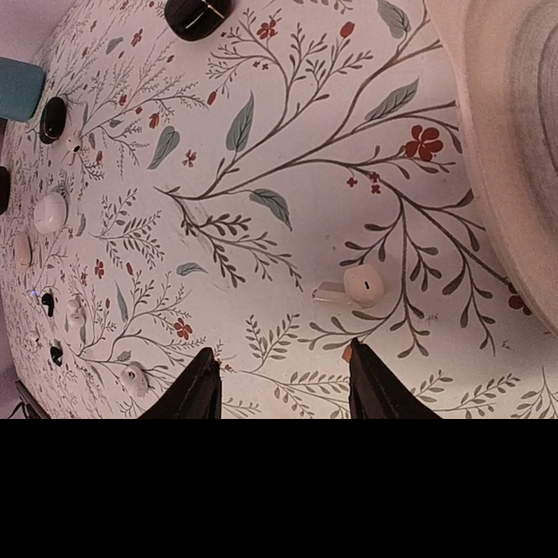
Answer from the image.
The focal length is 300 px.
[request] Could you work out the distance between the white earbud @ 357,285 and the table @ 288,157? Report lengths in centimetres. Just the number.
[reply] 6.5
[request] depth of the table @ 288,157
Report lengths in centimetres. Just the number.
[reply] 13.7
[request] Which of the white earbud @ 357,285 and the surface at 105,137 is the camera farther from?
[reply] surface at 105,137
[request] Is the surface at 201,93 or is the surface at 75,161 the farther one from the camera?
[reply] surface at 75,161
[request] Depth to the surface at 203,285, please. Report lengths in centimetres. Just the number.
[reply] 15.7
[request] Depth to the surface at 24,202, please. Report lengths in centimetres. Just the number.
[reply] 33.7
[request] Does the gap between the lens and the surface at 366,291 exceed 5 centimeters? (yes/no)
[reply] Yes.
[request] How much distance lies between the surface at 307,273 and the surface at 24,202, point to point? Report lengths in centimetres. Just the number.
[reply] 45.2
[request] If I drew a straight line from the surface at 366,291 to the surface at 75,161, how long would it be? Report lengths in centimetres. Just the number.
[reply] 28.2
